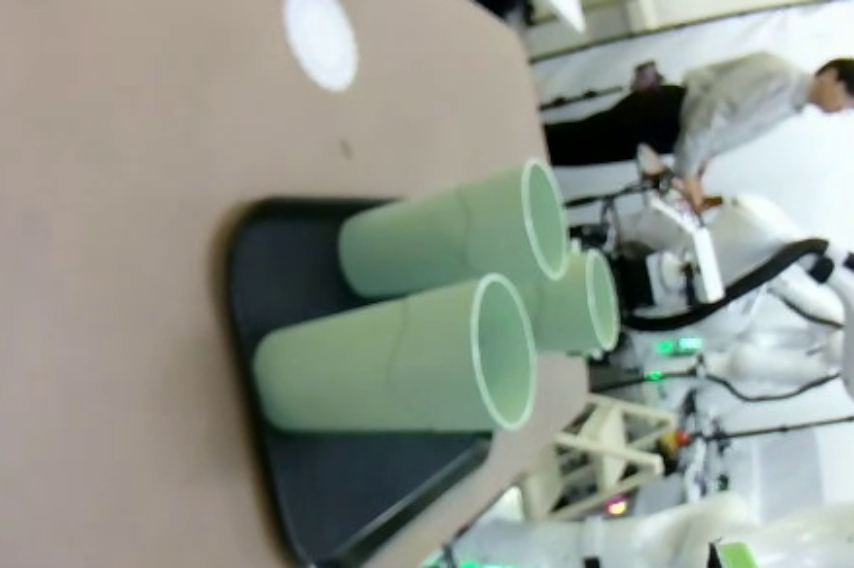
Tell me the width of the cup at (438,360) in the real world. 7.3 cm
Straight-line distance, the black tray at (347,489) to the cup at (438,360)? 18.8 cm
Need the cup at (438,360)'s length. 17.1 cm
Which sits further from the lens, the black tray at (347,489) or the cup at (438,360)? the black tray
